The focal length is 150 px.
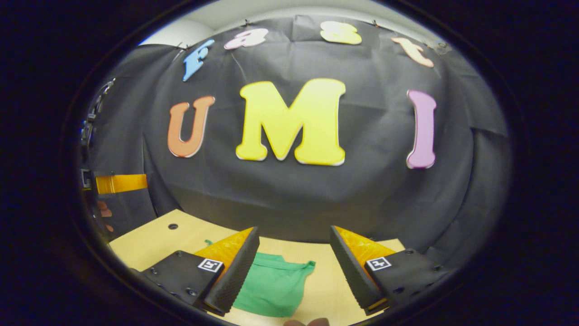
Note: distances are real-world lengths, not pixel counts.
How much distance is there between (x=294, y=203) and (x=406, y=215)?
437 mm

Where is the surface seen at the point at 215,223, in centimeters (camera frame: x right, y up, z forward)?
(-34.3, -29.6, 55.9)

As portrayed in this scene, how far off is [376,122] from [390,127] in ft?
0.167

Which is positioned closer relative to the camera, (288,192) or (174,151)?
(288,192)

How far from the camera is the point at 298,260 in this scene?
38.4 centimetres

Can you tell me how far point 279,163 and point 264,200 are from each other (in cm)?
15.3

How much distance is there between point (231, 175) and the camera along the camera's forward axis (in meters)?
0.485

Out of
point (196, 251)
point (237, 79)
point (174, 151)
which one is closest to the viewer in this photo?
point (196, 251)

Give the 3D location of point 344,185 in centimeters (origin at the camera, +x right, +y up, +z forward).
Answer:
(16.5, -6.4, 41.5)

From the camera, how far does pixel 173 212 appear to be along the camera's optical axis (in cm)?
56.0

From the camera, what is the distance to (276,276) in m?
0.300

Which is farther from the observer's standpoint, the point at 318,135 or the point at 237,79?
the point at 237,79

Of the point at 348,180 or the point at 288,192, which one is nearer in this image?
the point at 348,180

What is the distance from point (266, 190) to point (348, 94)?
451 mm

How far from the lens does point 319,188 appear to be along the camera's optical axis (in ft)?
1.414

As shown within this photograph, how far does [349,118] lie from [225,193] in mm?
518

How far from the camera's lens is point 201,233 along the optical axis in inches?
18.12

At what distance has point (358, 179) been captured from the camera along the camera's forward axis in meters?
0.403

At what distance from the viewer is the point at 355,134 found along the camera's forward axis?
0.396 metres

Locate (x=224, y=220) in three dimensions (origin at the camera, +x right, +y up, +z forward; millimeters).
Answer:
(-283, -263, 539)

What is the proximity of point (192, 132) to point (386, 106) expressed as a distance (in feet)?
2.474

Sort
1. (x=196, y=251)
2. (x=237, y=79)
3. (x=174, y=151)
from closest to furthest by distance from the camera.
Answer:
(x=196, y=251) → (x=237, y=79) → (x=174, y=151)

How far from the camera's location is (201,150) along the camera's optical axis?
50.2 centimetres
